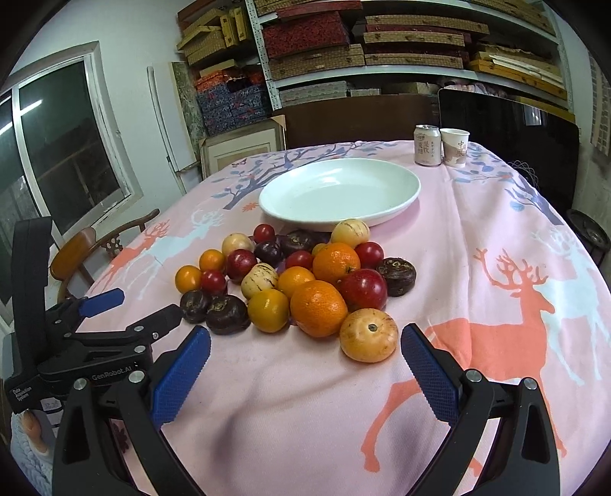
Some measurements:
**Question:** What is the distance between the camera and the spot at pixel (163, 210) (centimeters)? Reply in plain English.
**Answer:** It's about 129.0 cm away.

**Question:** What is the distance between the camera and the spot at pixel (484, 229) (centimeters)? Reply in plain English.
**Answer:** It's about 24.3 cm away.

**Question:** What is the distance between the camera and the spot at pixel (175, 221) (centimeters)? Reply in plain English.
**Answer:** It's about 45.1 cm away.

**Question:** What is the distance between the camera and the spot at pixel (391, 340) (centimeters)? Reply in plain English.
**Answer:** It's about 15.4 cm away.

**Question:** What is the distance between the camera and the spot at pixel (228, 262) (centimeters)? Reply in plain English.
**Answer:** It's about 25.5 cm away.

**Question:** What is the distance between the camera and the spot at pixel (308, 326) (centimeters)? Reply in plain English.
**Answer:** It's about 17.5 cm away.

**Question:** What distance is the spot at pixel (342, 83) from the camera at (centimeters)? Reply in plain English.
**Answer:** 102.7 cm or so.

